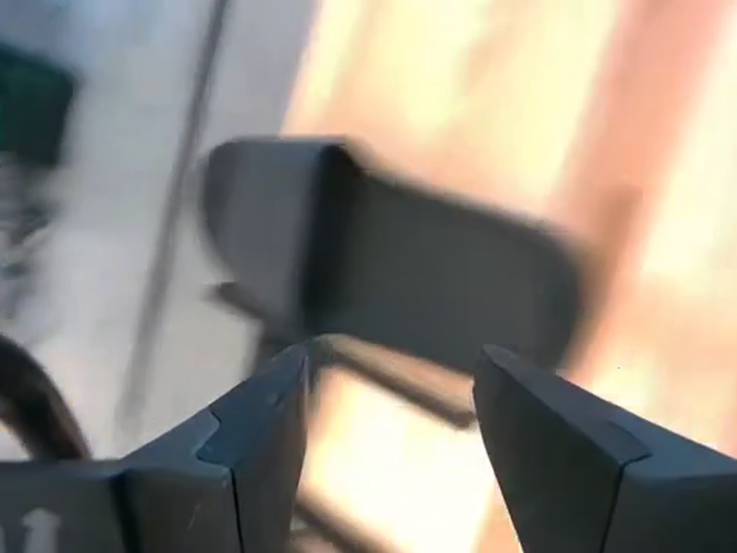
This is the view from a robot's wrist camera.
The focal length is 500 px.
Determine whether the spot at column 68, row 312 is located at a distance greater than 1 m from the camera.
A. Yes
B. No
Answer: A.
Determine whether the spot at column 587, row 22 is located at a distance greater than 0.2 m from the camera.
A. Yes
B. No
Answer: A.
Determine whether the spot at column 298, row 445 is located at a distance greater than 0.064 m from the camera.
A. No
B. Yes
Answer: B.
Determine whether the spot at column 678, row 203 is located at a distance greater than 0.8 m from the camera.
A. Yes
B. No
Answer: B.
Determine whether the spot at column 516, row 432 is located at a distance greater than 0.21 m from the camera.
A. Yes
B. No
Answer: B.
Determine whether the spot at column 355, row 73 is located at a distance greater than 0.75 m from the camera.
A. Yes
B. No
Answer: B.
